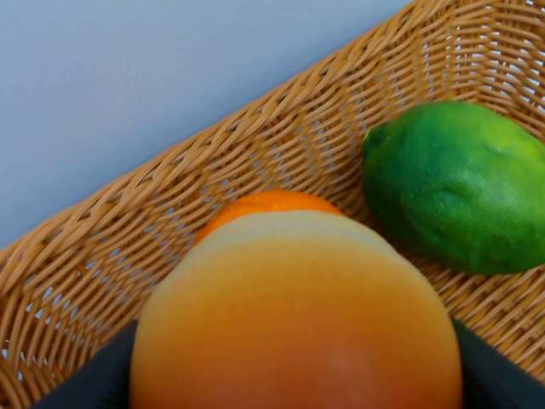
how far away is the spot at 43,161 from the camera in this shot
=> 22 centimetres from the camera.
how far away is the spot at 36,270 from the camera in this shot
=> 18 centimetres from the camera.
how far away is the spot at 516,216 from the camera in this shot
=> 17 centimetres from the camera.
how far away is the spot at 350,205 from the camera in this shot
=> 24 centimetres from the camera.
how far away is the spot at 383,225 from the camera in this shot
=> 21 centimetres from the camera.
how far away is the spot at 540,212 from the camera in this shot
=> 17 centimetres from the camera.
